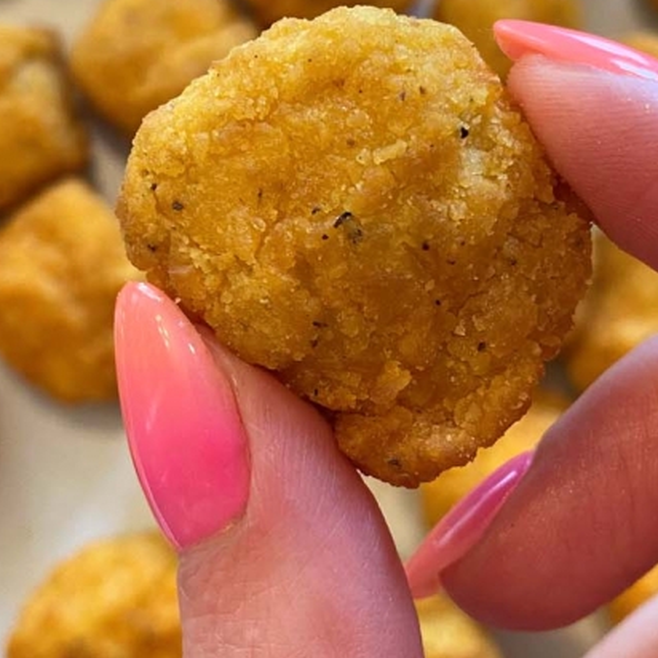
Query: From this photo, how wide is the breaded chicken nugget at <363, 229>? Roughly is fine. Reply in plain English.
Result: A grasp on the breaded chicken nugget at <363, 229> requires a jaw opening of about 3 centimetres.
Query: How far off is the breaded chicken nugget at <363, 229> from whoever took this picture? Roughly is fine. Reply in plain English.
Result: The breaded chicken nugget at <363, 229> has a depth from the camera of 14 centimetres.
